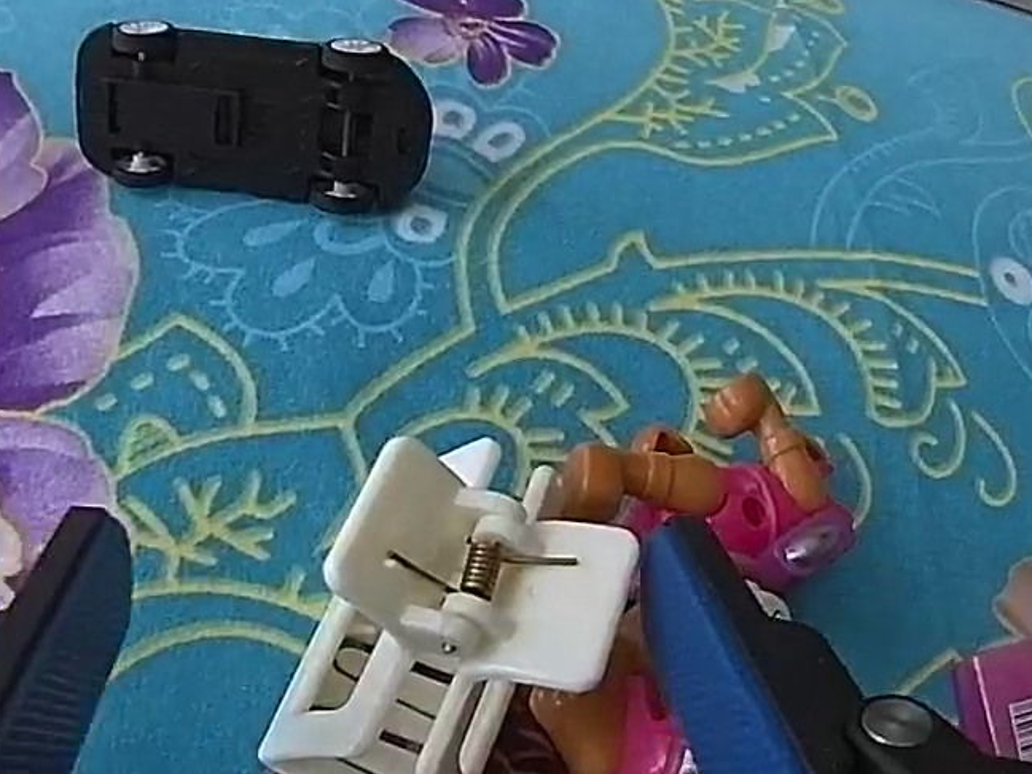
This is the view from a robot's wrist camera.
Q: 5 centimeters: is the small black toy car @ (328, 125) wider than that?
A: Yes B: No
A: B
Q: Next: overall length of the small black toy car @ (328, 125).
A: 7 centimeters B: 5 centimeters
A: A
